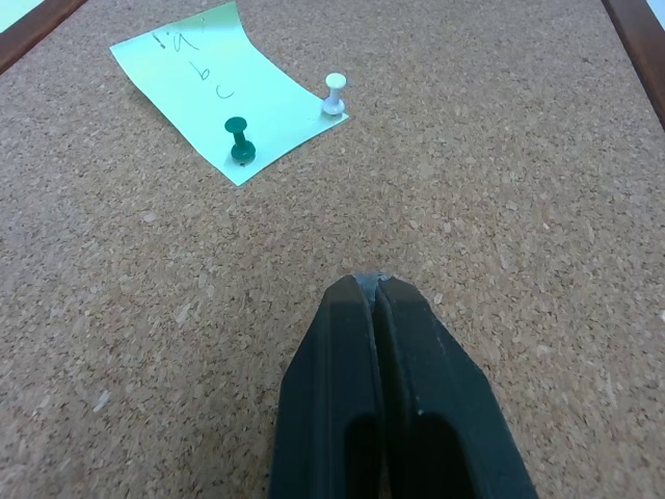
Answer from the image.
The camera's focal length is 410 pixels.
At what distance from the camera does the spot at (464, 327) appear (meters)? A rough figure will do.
0.10 meters.
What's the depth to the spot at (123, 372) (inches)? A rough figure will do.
4 inches.
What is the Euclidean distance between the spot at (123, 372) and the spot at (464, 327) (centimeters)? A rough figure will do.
8 centimeters.
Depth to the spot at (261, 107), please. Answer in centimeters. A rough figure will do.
15 centimeters.
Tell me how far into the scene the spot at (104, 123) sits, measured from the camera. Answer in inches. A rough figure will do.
6 inches.
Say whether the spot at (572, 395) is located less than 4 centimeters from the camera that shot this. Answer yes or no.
No.
